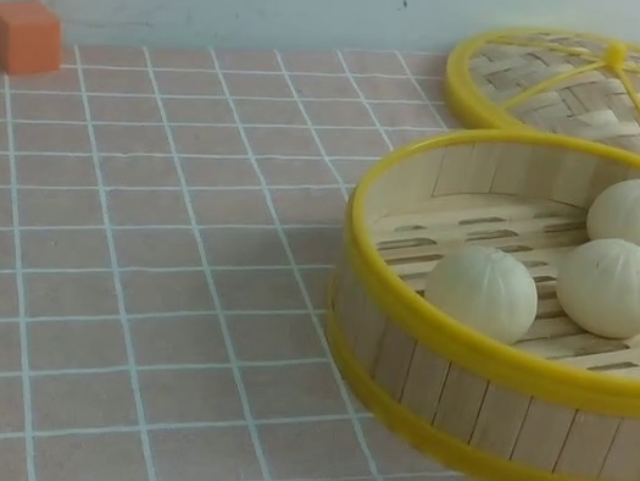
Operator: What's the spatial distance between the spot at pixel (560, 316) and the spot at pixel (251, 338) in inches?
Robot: 6
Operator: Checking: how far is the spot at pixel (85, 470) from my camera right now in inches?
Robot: 17
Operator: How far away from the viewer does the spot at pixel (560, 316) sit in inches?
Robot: 21
